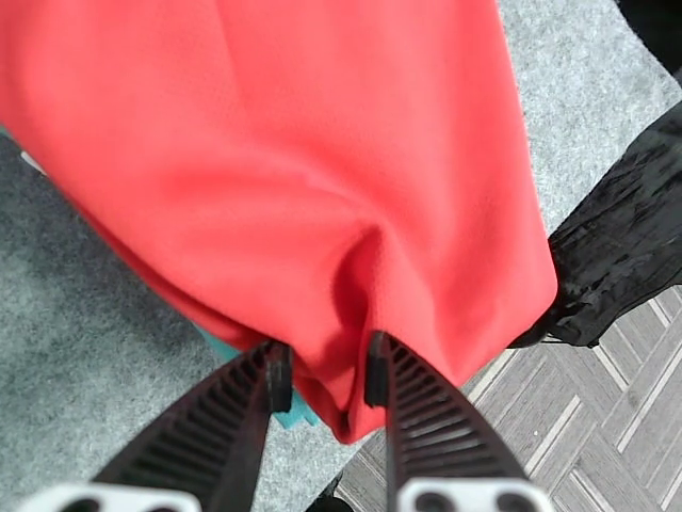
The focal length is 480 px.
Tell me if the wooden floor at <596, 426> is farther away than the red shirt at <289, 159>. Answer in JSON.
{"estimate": true}
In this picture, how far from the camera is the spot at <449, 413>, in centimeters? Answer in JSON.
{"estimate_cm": 9.5}
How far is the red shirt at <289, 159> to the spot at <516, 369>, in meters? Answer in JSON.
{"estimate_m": 1.108}
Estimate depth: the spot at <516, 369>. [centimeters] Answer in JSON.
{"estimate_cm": 112.7}
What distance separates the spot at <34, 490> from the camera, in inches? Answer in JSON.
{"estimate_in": 7.1}
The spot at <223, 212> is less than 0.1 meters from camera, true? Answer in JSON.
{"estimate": false}
